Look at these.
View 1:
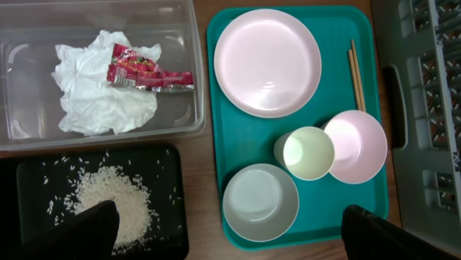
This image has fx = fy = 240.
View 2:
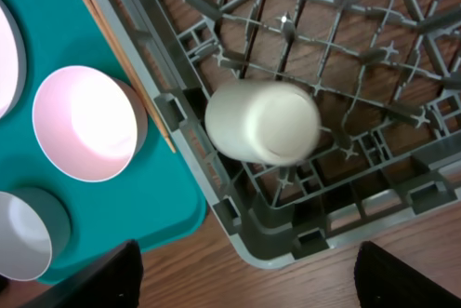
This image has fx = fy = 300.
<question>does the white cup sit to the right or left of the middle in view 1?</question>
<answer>right</answer>
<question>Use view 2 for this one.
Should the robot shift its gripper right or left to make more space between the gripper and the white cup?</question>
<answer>right</answer>
